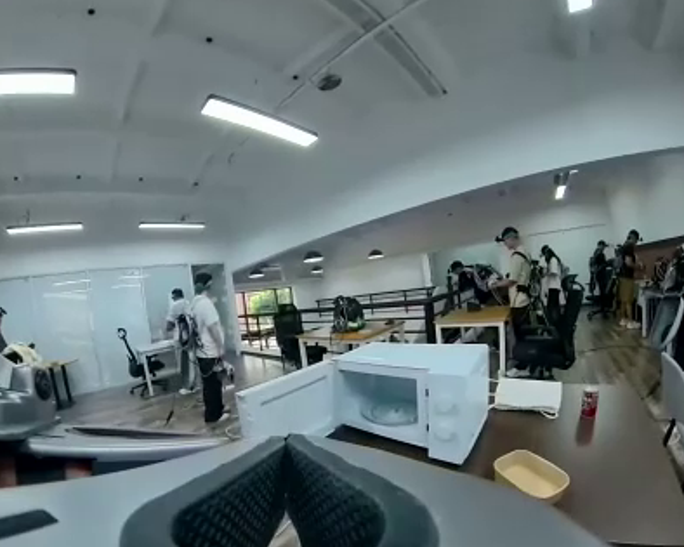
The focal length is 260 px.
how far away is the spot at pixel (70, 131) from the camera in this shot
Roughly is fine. 2.0 metres
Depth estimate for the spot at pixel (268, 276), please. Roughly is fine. 5.8 metres
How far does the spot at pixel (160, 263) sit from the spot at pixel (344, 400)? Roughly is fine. 5.4 metres
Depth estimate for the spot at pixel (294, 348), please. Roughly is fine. 3.5 metres
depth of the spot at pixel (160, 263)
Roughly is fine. 4.6 metres
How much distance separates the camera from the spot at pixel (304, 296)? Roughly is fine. 5.8 metres
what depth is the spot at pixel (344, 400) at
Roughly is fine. 0.9 metres
